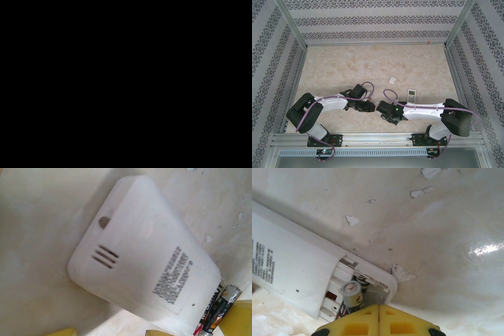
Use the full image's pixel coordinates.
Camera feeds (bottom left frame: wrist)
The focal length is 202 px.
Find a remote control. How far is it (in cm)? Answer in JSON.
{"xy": [144, 249], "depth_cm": 8.5}
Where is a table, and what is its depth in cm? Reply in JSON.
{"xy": [26, 274], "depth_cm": 7.6}
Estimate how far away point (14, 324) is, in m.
0.078
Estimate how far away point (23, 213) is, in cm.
7.0
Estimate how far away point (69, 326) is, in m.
0.093
